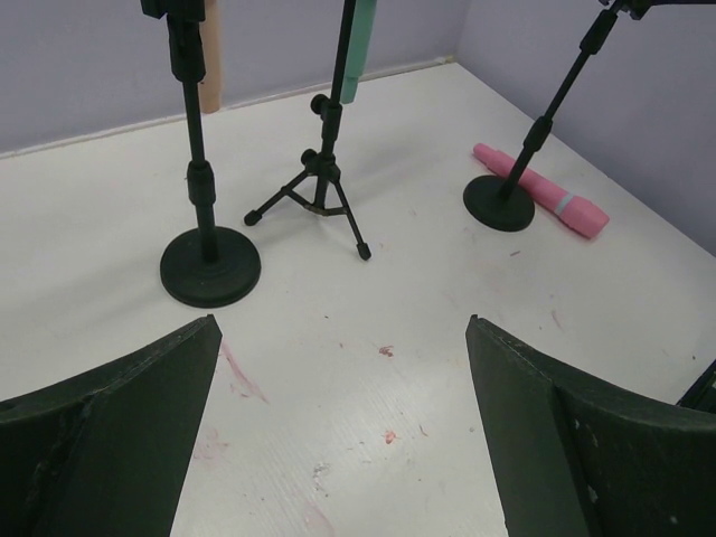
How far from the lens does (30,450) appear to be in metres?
0.07

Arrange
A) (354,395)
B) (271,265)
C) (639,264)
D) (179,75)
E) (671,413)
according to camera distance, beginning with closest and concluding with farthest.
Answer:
1. (671,413)
2. (179,75)
3. (354,395)
4. (271,265)
5. (639,264)

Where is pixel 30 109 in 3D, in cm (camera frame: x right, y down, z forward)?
(-41.7, -20.8, 54.8)

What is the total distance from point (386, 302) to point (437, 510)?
224mm

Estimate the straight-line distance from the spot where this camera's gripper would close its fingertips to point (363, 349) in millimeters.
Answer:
333

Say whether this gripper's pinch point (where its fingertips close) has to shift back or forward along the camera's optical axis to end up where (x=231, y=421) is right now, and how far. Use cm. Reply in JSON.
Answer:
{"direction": "forward", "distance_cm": 25.7}

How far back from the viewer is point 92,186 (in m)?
0.55

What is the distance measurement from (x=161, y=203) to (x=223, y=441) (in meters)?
0.32

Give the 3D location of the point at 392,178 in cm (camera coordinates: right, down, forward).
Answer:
(4.7, -14.4, 66.2)

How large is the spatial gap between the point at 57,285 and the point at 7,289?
0.149 feet

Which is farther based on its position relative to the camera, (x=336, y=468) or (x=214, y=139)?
(x=214, y=139)

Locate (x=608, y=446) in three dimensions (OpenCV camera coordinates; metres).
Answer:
(0.037, 0.026, 0.065)

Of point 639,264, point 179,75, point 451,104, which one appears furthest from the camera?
point 451,104

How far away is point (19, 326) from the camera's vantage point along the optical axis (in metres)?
0.42

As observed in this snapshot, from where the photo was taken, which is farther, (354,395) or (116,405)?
(354,395)

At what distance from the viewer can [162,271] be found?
47.5 cm

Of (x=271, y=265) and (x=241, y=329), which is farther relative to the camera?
(x=271, y=265)

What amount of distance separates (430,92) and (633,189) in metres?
0.41

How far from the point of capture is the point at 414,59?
2.983 feet

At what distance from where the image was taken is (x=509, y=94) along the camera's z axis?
90.4cm

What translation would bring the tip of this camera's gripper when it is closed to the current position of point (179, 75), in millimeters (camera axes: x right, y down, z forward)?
(-126, -164, 169)

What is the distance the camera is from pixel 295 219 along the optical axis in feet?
1.89

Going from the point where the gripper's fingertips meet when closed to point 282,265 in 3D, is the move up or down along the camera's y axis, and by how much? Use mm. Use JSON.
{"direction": "up", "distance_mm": 28}

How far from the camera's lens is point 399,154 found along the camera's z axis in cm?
70.2

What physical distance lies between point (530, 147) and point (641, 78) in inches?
12.17

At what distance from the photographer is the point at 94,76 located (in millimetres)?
566

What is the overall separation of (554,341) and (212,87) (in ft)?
1.52
